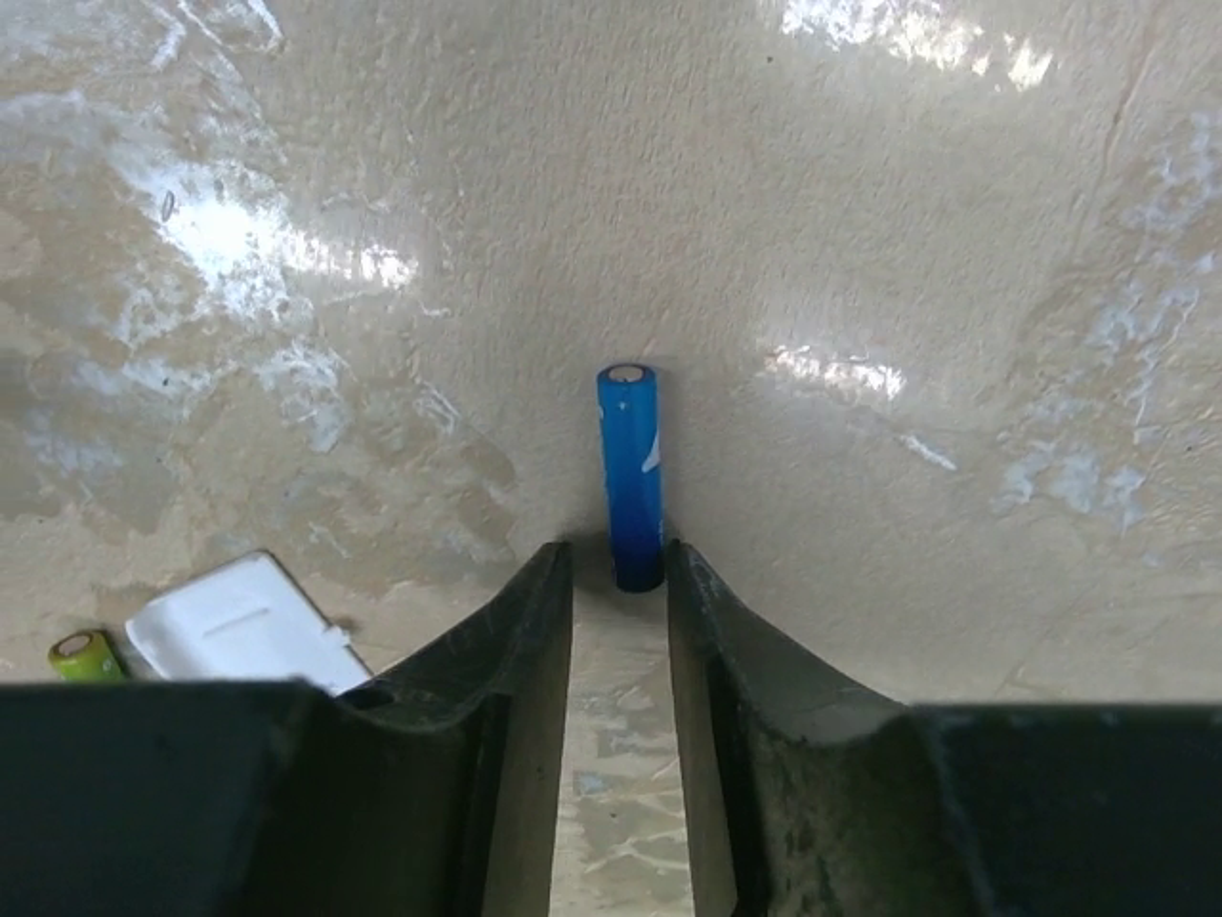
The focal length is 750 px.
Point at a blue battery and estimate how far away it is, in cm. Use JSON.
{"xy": [631, 480], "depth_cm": 13.4}
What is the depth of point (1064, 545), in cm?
14.7
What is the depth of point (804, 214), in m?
0.12
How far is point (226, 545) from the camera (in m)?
0.15
